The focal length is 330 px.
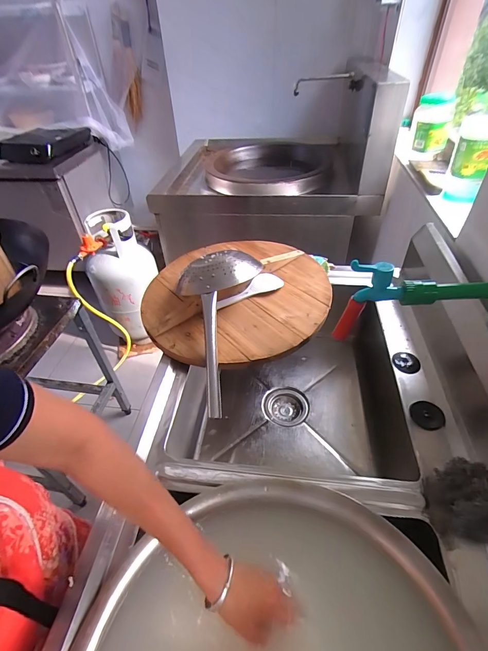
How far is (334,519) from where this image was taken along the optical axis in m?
0.462

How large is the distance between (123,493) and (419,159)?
1.456 metres

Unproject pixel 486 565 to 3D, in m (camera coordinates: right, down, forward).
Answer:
(0.308, 0.305, 0.417)

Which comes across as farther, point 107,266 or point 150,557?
point 107,266

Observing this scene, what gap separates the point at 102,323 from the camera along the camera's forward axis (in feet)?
5.278

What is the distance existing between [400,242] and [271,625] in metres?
1.578

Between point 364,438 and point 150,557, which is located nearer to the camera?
point 150,557

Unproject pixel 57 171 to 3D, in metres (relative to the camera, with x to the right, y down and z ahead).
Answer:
(-0.861, -0.709, 1.513)

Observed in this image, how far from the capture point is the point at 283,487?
0.477 metres

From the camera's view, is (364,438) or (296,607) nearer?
(296,607)

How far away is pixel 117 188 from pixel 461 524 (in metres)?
2.096

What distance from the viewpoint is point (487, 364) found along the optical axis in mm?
556

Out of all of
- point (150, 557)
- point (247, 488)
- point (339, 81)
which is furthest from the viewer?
point (339, 81)

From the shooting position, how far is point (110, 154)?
1789 millimetres

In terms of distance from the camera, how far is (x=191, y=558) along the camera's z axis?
0.367 m

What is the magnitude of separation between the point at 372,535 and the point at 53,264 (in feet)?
5.423

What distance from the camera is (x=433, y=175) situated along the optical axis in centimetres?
105.9

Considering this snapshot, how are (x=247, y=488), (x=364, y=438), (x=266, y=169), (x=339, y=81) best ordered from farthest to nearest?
(x=266, y=169), (x=339, y=81), (x=364, y=438), (x=247, y=488)

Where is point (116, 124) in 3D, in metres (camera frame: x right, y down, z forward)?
(-0.648, -1.023, 1.669)

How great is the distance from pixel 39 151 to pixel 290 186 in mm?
1165

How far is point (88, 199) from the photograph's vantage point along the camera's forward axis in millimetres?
1587

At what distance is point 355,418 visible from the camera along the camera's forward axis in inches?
30.52

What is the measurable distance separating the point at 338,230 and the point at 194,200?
2.016 ft
